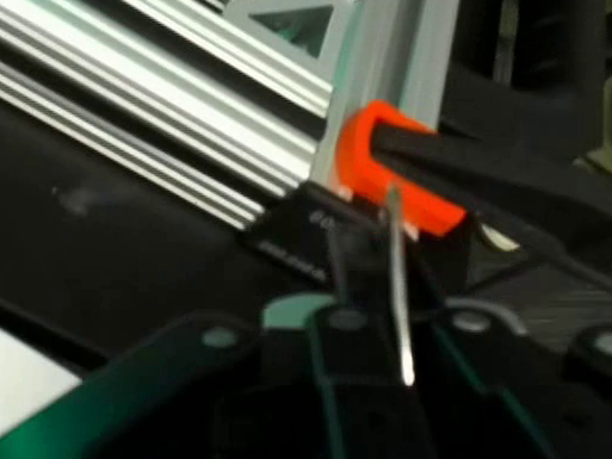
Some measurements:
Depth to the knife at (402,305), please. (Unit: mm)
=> Around 142 mm.
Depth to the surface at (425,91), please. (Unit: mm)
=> It's roughly 274 mm from the lens.
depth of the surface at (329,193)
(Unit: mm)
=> Depth: 236 mm.
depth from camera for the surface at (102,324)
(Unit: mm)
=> 226 mm or so.
